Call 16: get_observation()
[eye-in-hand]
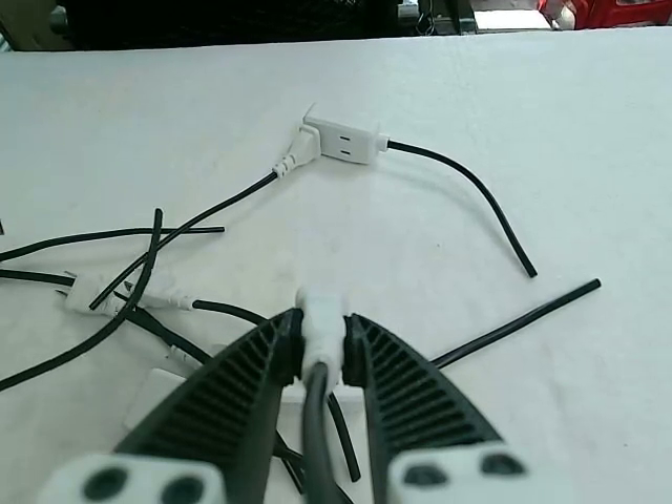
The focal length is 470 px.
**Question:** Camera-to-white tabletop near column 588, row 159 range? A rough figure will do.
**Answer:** About 309 millimeters from the camera.

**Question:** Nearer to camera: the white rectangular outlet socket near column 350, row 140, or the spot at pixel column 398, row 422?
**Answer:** The spot at pixel column 398, row 422 is closer to the camera.

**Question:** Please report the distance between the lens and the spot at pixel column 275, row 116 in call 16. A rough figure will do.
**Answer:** It's 341 millimeters away.

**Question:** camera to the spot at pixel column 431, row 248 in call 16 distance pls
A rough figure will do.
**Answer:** It's roughly 273 millimeters from the lens.

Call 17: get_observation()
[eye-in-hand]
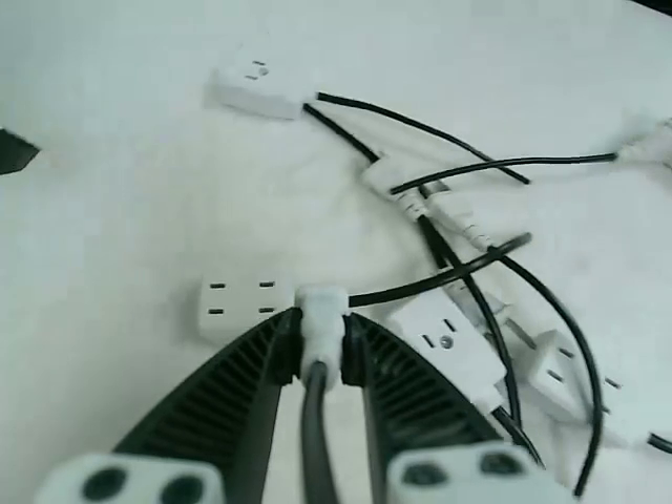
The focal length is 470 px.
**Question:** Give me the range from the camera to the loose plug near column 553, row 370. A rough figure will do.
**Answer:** The loose plug near column 553, row 370 sits about 206 millimeters away.

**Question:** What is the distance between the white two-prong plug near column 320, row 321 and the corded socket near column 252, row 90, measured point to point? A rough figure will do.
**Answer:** That's roughly 176 millimeters.

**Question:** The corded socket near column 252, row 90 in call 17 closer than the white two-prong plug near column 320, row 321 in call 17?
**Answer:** no

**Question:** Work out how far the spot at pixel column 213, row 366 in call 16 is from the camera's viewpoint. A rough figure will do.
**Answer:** About 107 millimeters from the camera.

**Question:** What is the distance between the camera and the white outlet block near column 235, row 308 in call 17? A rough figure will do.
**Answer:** It's 215 millimeters away.

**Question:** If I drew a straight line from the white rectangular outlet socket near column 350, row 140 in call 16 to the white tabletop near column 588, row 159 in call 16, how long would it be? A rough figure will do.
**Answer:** Roughly 156 millimeters.

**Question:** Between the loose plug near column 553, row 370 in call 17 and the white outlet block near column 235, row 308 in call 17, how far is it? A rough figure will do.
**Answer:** approx 143 millimeters

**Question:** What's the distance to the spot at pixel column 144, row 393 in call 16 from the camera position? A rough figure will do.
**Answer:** About 213 millimeters from the camera.

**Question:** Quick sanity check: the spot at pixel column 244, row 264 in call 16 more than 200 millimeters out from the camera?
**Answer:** yes

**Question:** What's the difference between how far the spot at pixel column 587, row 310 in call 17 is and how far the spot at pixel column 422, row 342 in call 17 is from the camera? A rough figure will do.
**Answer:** Looks like 31 millimeters.

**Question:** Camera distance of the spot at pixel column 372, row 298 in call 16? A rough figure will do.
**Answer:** I'd say 256 millimeters.

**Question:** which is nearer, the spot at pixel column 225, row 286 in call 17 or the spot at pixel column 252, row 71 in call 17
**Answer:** The spot at pixel column 225, row 286 in call 17 is closest.

